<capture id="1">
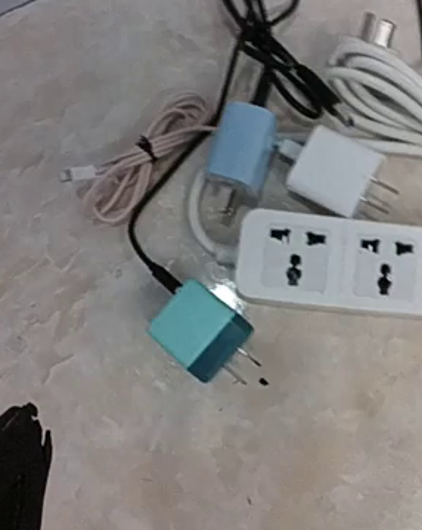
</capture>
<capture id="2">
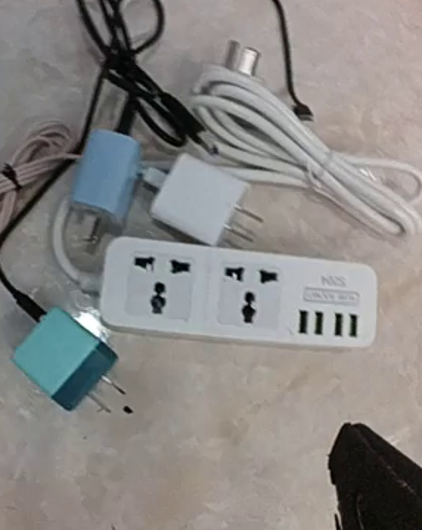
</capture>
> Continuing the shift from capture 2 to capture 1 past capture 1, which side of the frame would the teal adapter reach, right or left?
right
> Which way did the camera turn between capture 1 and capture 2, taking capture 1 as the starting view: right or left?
right
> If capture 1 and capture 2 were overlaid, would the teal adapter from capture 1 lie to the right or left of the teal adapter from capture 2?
right
